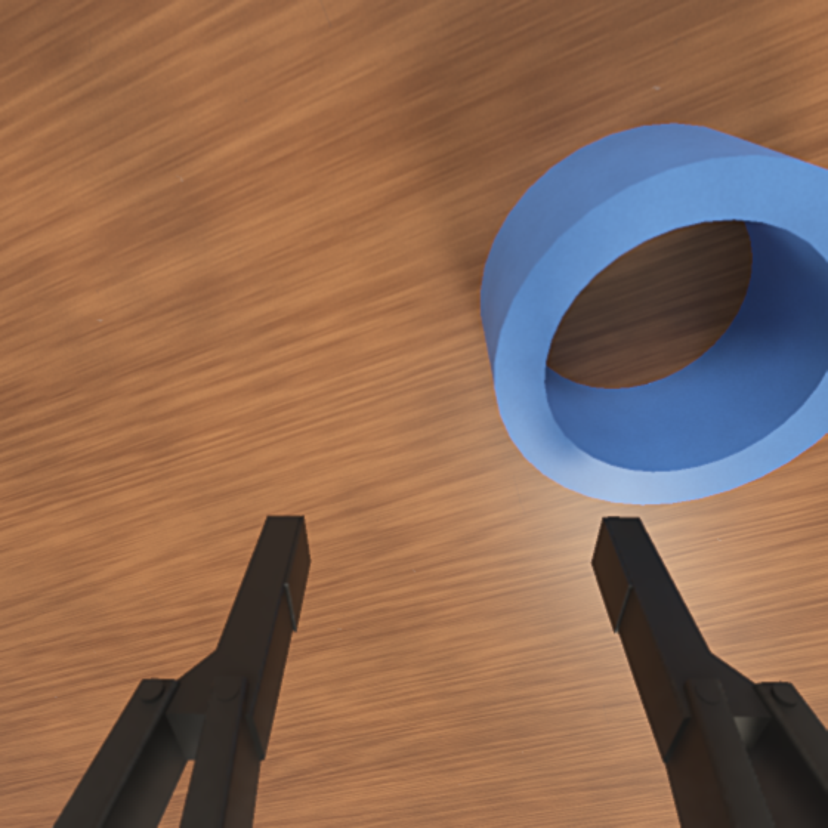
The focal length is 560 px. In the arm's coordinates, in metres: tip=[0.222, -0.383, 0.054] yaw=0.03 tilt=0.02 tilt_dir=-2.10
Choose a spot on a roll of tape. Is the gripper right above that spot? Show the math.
Roll of tape: at (717, 394)
Where the gripper would land: (444, 404)
Gap right in the image ≈ 0.090 m
Gap up in the image ≈ 0.019 m
Image right, in the arm's axes = (cos(yaw), sin(yaw)) = (cos(0.03), sin(0.03)) = (1.000, 0.030)
Image up, in the arm's axes = (-sin(yaw), cos(yaw)) = (-0.030, 1.000)
Move = gap right × image right + gap up × image up = 0.090 × (1.000, 0.030) + 0.019 × (-0.030, 1.000) = (0.089, 0.022) m
Goal = tip + move = (0.222, -0.383) + (0.089, 0.022) = (0.311, -0.361) m
Length of the move = √(0.089² + 0.022²) = 0.092 m
Lined up (within 0.02 m)? 0.092 ≥ 0.02, so no
